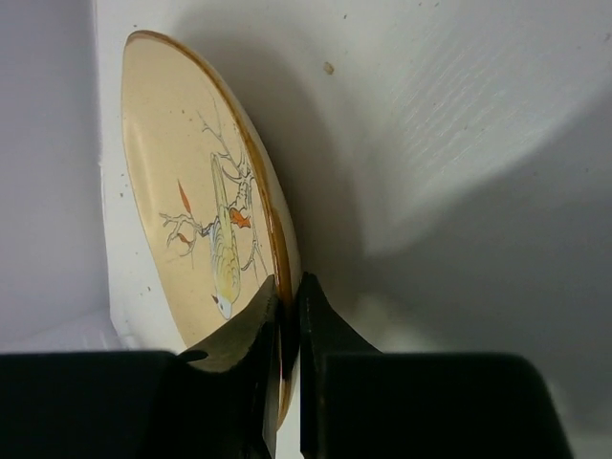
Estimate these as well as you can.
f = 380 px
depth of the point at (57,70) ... 364 millimeters
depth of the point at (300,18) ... 123 millimeters
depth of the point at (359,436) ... 30 millimeters
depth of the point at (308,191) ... 148 millimeters
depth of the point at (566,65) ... 72 millimeters
